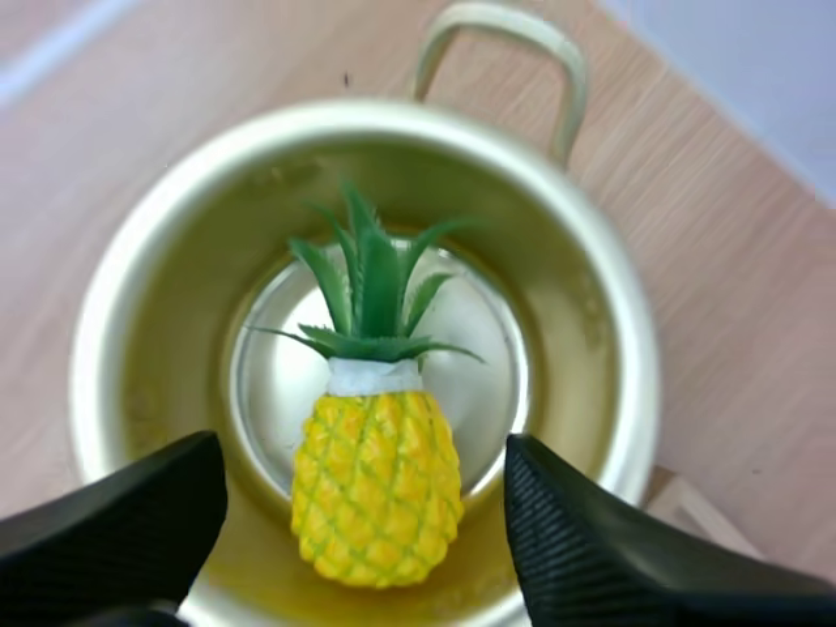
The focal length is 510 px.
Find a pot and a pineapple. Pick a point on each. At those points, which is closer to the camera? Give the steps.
Pot: pixel (546, 301), depth ≈ 18.2 cm
Pineapple: pixel (375, 499), depth ≈ 15.2 cm
Depths: 15.2 < 18.2
Closer to the camera: pineapple
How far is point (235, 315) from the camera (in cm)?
19.8
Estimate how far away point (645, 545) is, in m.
0.065
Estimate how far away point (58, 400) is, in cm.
20.6
